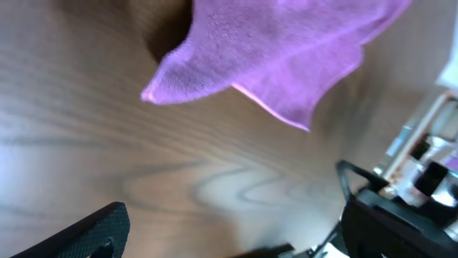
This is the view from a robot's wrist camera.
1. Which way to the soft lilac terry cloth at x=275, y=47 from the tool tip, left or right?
Right.
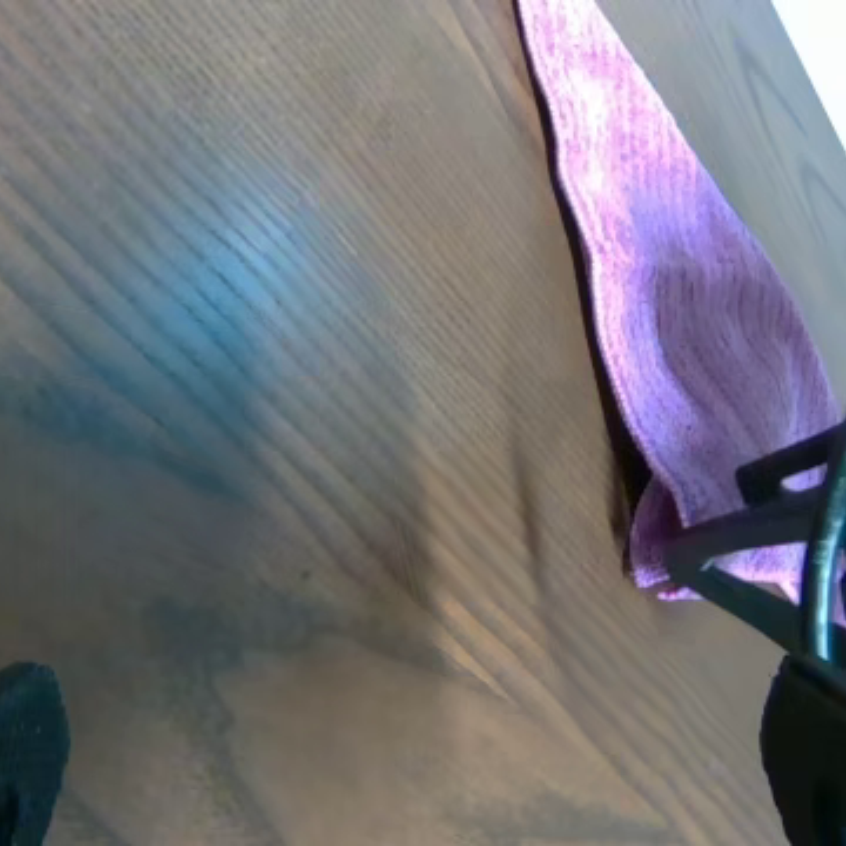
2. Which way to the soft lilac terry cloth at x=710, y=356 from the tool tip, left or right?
Right.
